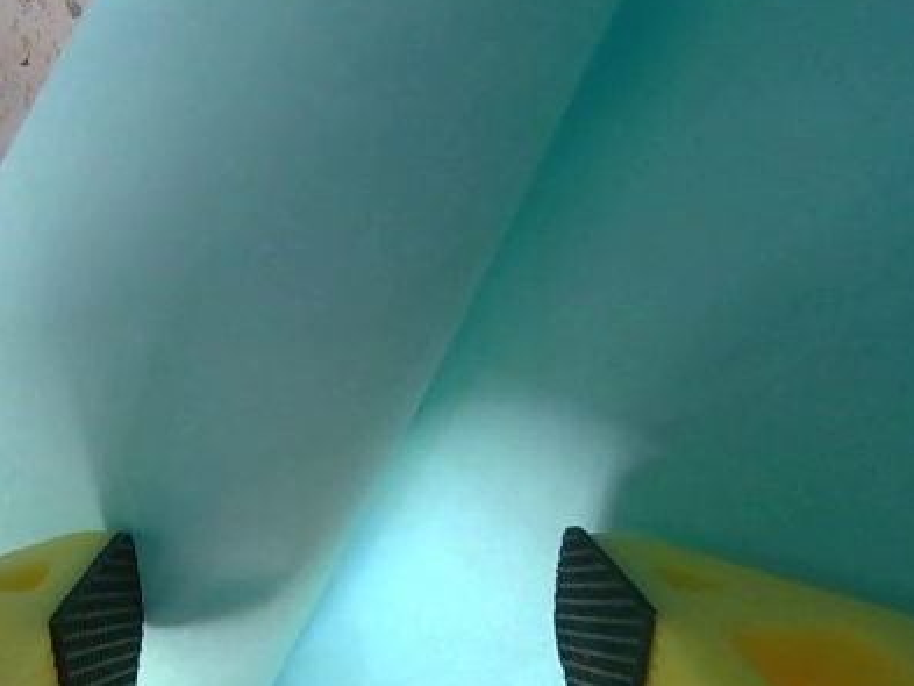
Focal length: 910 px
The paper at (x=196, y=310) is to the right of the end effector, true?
Nope.
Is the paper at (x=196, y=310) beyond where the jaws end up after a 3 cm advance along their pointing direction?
Nope.
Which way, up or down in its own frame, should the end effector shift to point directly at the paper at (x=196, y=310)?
Up.
